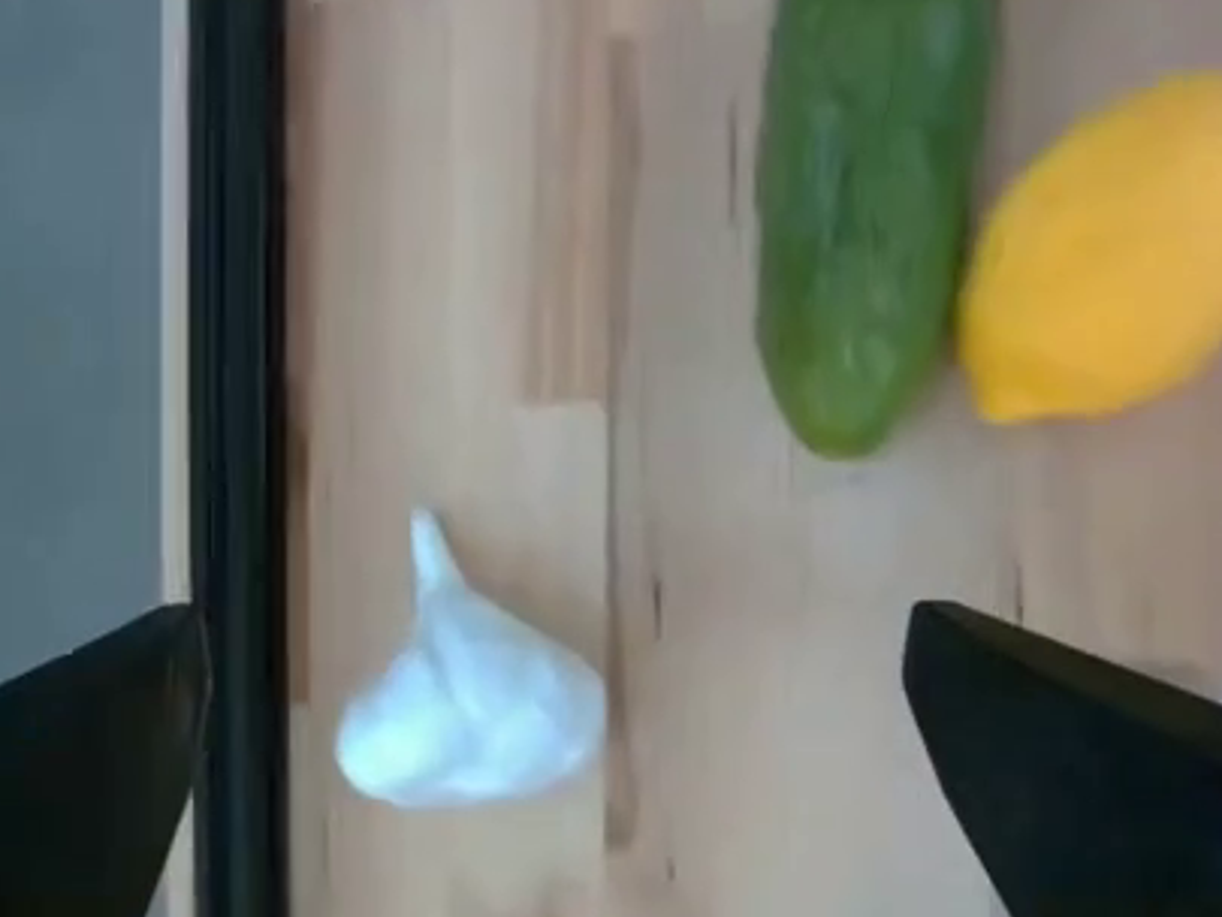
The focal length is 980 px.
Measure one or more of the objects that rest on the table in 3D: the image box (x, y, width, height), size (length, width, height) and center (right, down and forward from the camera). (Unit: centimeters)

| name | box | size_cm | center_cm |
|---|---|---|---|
| white garlic bulb | [335, 510, 271, 298] | [6.1, 5.3, 5.2] | [-2.7, 4.6, 22.7] |

